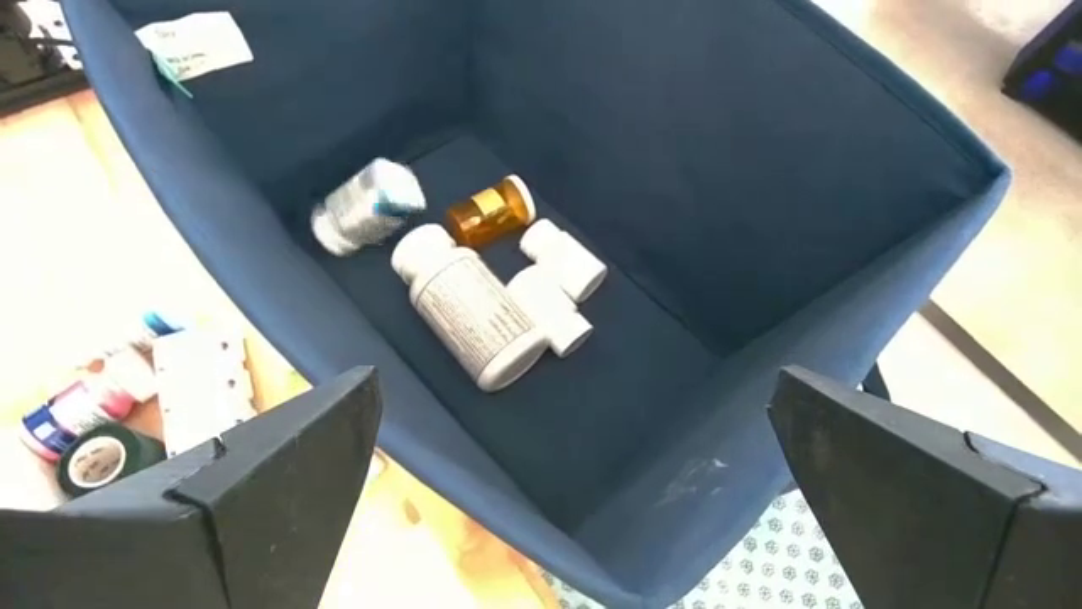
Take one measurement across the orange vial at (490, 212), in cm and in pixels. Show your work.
Real size ~ 4.3 cm
Endpoints: (478, 191), (503, 236)
Size in pixels = sqrt((503 - 478)**2 + (236 - 191)**2) = 51 px
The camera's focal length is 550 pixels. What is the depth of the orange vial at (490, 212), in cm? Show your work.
Depth = focal length * real size / size in pixels = 550 * 4.3 / 51 = 46.4 cm
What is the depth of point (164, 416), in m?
0.38
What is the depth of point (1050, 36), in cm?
185.4
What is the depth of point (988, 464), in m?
0.07
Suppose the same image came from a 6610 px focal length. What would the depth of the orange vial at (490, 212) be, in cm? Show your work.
Depth = focal length * real size / size in pixels = 6610 * 4.3 / 51 = 557.3 cm
